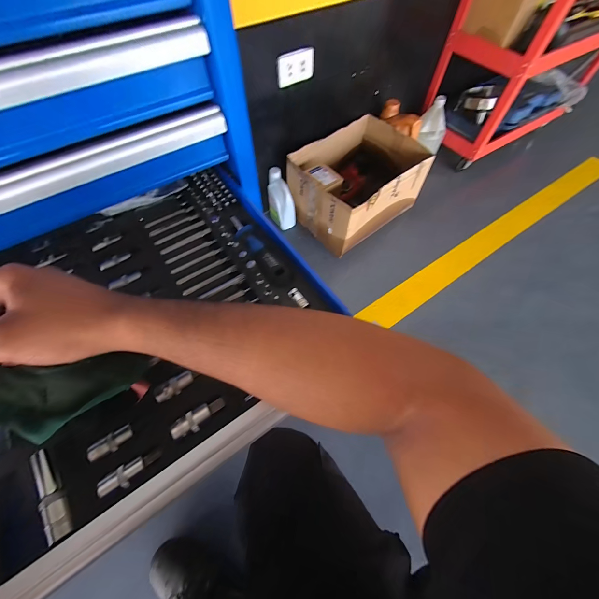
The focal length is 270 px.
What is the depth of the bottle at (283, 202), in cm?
106.8
